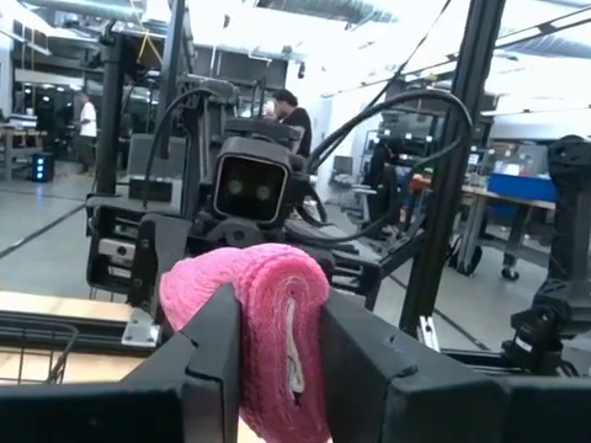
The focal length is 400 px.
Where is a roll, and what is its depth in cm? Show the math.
Position in the image: (256, 323)
Endpoints: (243, 249), (244, 420)
Size in pixels = √((244 - 243)² + (420 - 249)²) = 171 px
Real size ≈ 4.1 cm
Depth = focal length · real size / size in pixels = 400 · 4.1 / 171 = 9.6 cm
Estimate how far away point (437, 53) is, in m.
4.584
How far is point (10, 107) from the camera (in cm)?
519.7
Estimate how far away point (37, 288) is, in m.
2.578
